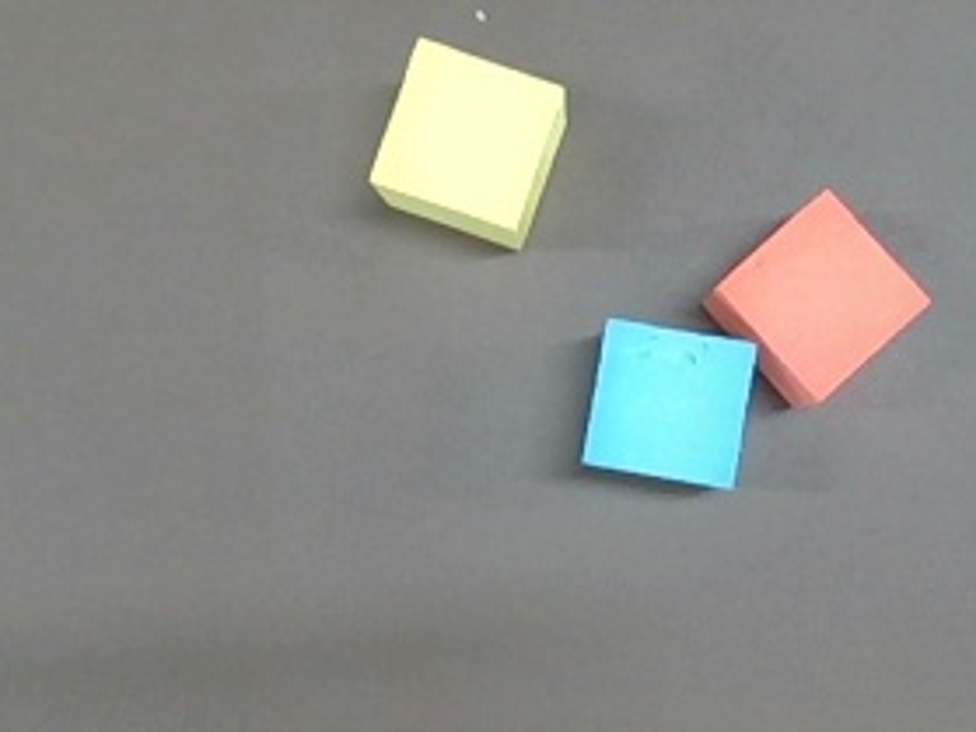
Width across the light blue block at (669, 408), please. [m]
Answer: 0.058 m
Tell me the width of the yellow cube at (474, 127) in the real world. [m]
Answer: 0.064 m
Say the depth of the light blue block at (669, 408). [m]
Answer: 0.538 m
